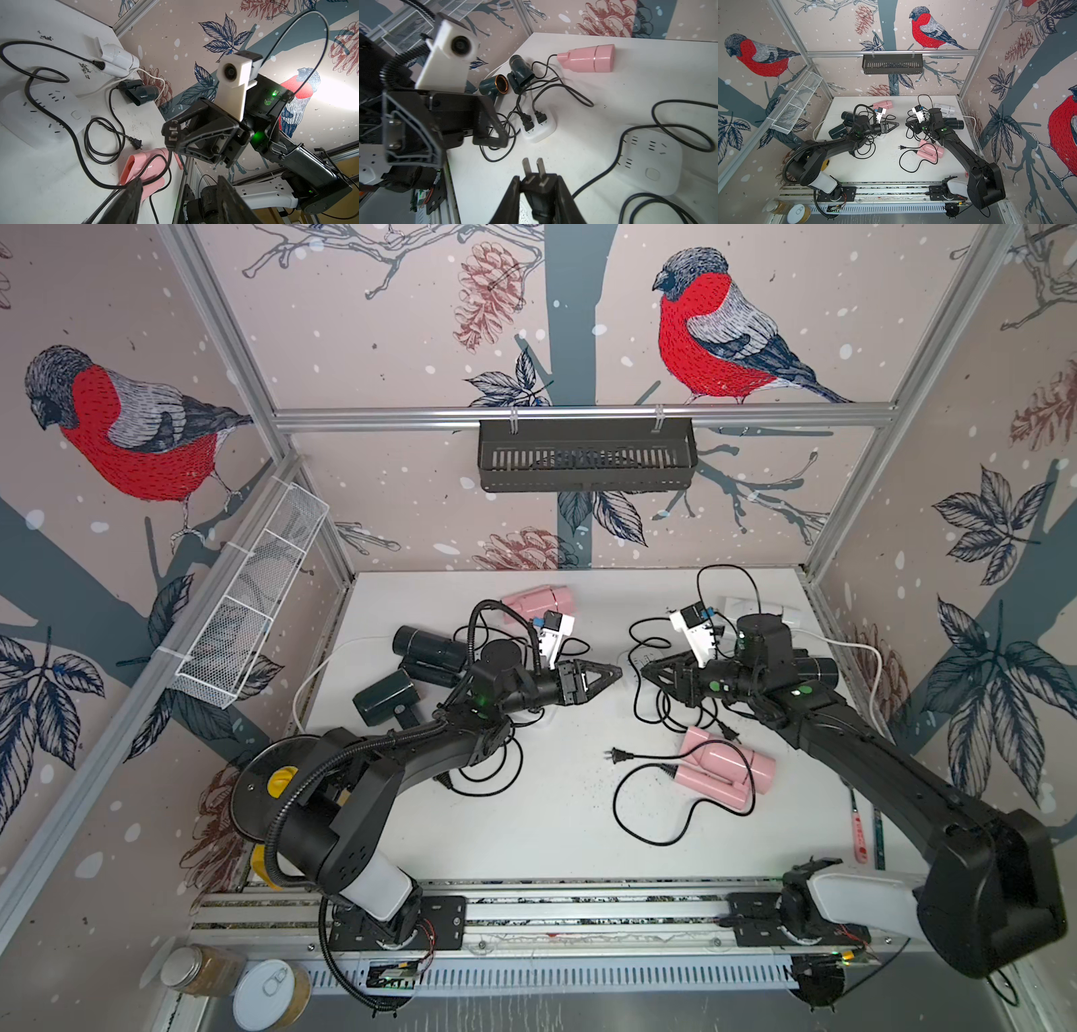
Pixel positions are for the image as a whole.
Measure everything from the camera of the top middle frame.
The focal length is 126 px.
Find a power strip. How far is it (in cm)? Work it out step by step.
Location: (650, 160)
Edges: (641, 188), (662, 133)
Span in pixels = sqrt((662 - 641)^2 + (188 - 133)^2) = 59 px
True span ≈ 9.7 cm
Distance from the camera = focal length * true span / span in pixels = 126 * 9.7 / 59 = 20.7 cm
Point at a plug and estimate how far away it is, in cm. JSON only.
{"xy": [536, 195], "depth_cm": 7.9}
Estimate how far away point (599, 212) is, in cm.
22.7
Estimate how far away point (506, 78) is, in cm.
60.1
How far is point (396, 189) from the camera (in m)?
0.349
